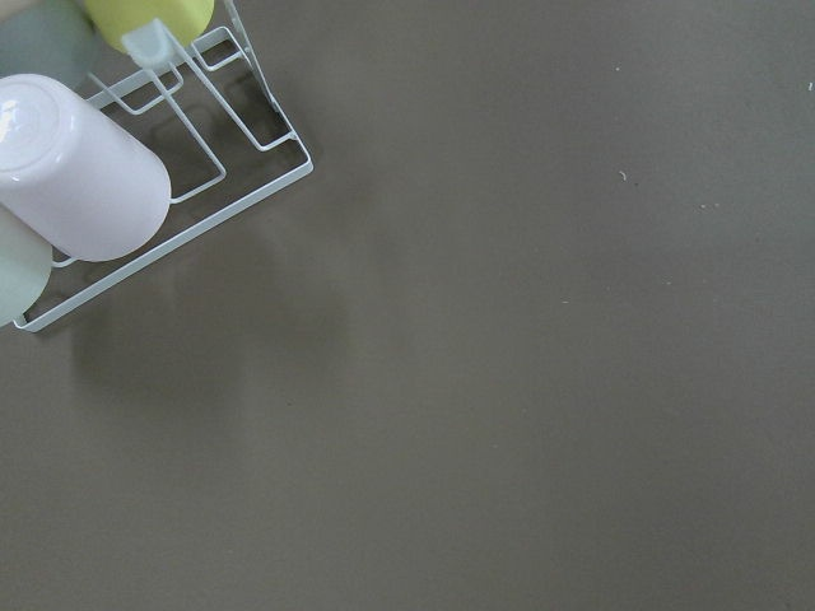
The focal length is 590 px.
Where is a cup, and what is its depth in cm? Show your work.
Pixel: (80, 181)
Edge pixels: (26, 223), (107, 118)
Apparent span = √((107 - 26)² + (223 - 118)²) = 133 px
True span ≈ 6.5 cm
Distance = focal length · true span / apparent span = 590 · 6.5 / 133 = 28.8 cm
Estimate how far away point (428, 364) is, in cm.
40.3
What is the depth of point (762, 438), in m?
0.39
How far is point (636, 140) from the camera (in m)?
0.44
